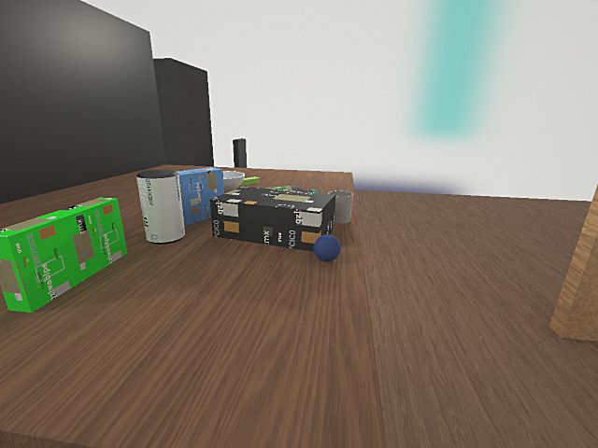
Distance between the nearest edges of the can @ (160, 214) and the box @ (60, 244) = 4.5 centimetres
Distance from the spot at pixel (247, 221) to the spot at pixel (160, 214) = 14.5 centimetres
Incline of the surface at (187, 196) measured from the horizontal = 90°
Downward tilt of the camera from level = 19°
